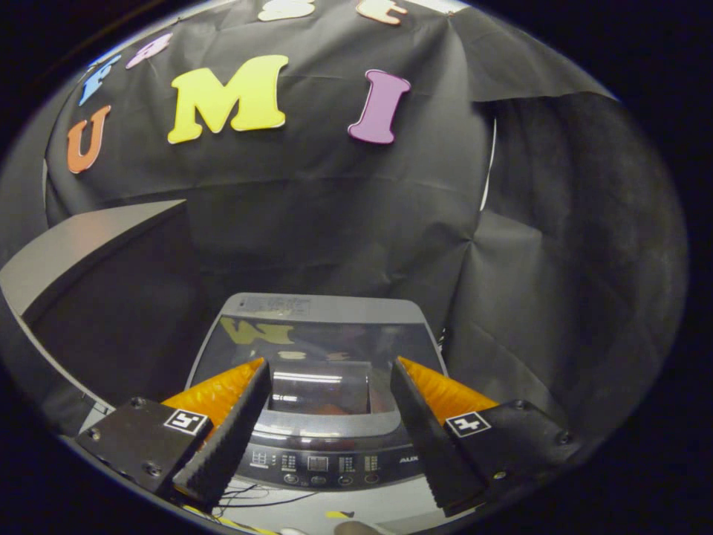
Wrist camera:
**Question:** Is the washing machine lid at (316, 349) nearer to the point the photo was taken from than pixel (217, 214)?
**Answer:** yes

**Question:** Camera distance of pixel (520, 270)? (Unit: cm)
**Answer:** about 53.3 cm

**Question:** Find out if pixel (531, 305) is farther than 97 cm from the camera
**Answer:** no

